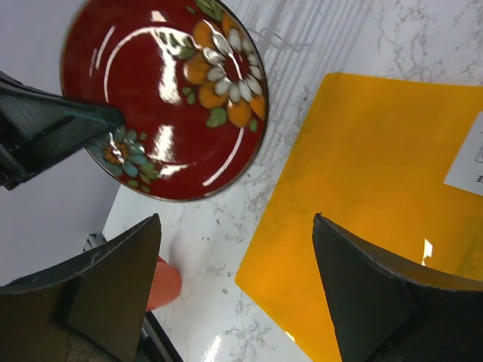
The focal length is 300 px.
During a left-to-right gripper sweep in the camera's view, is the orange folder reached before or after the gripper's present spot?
after
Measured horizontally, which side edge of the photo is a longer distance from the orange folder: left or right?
left
